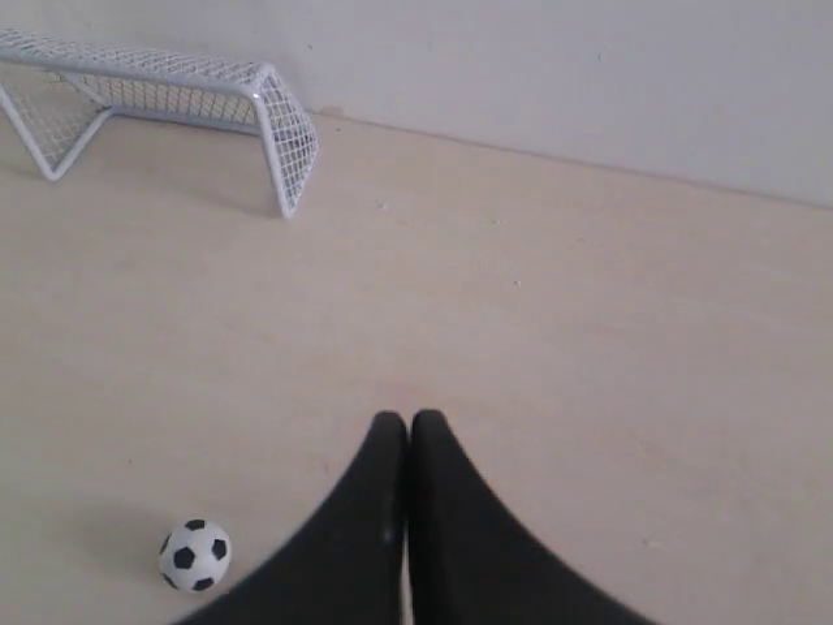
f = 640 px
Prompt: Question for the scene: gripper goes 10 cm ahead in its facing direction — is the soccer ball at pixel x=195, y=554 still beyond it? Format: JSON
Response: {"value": true}

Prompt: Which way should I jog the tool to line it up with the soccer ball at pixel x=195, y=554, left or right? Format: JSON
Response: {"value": "left"}

